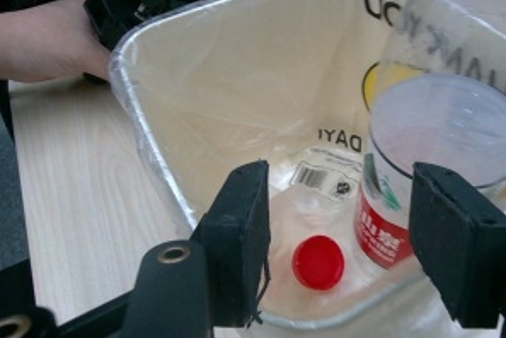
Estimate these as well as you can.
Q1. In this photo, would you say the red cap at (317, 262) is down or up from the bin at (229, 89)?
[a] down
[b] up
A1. a

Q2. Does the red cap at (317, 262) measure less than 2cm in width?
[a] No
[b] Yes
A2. a

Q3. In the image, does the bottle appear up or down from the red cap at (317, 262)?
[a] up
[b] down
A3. a

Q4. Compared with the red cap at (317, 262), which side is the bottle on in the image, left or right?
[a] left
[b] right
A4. b

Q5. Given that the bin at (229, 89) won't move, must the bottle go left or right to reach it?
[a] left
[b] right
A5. a

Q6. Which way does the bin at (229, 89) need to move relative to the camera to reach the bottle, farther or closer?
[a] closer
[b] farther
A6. a

